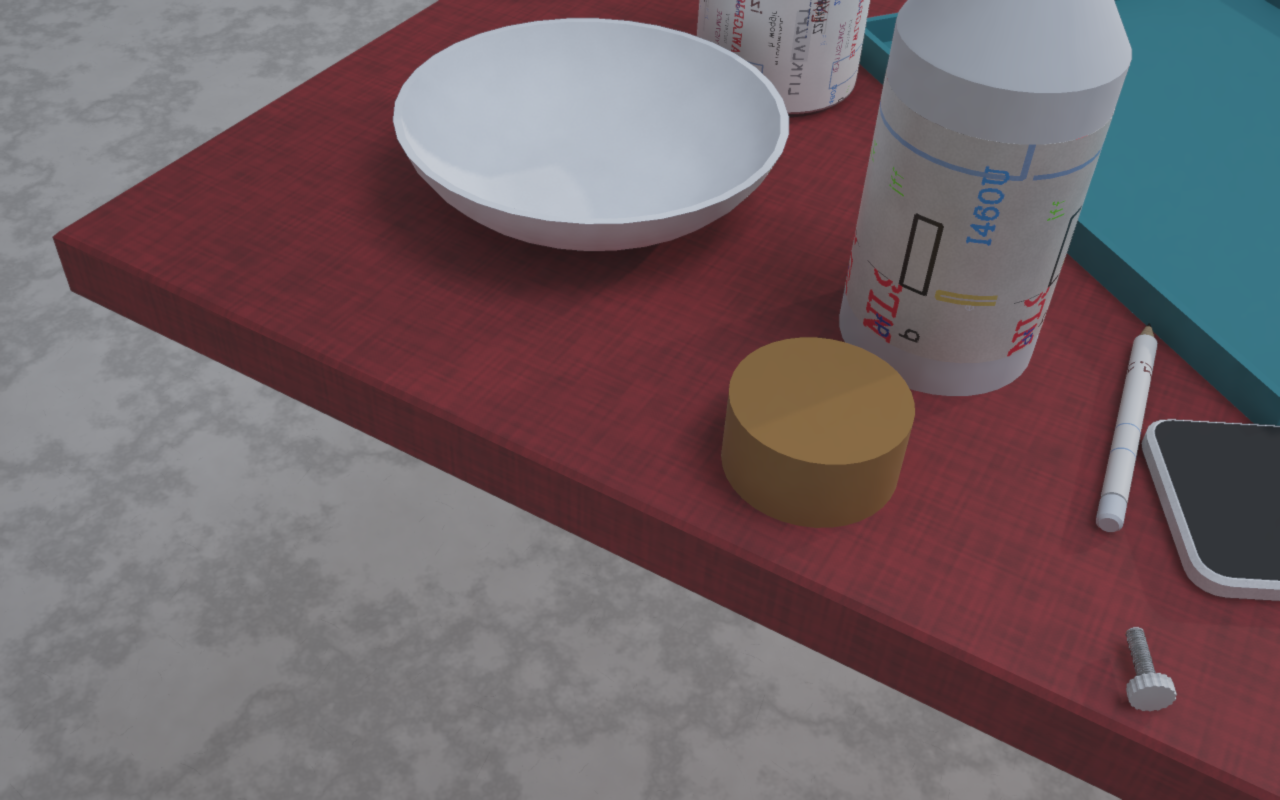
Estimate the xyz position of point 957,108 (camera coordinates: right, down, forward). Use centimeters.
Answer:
(9.1, -8.3, 35.8)

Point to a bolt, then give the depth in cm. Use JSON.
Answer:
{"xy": [1146, 680], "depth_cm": 33.1}

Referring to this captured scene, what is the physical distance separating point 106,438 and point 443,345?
963 mm

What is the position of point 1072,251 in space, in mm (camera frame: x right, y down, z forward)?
(168, -58, 486)

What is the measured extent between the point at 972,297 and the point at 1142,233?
0.140m

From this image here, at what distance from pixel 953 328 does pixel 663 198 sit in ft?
0.467

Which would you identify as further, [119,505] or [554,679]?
[119,505]

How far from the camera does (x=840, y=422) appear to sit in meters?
0.375

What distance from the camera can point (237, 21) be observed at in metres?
1.929

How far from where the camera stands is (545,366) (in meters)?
0.429

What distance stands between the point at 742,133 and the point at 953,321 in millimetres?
144

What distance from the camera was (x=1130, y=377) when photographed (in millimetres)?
427

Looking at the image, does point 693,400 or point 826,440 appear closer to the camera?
point 826,440

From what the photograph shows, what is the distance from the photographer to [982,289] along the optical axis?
0.395 meters

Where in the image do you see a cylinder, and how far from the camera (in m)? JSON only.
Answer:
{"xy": [816, 431], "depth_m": 0.371}

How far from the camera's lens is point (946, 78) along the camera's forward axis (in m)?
0.356

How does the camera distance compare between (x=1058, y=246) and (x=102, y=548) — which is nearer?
(x=1058, y=246)

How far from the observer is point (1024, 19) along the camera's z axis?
13.58 inches

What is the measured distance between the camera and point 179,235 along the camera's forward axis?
0.475 meters
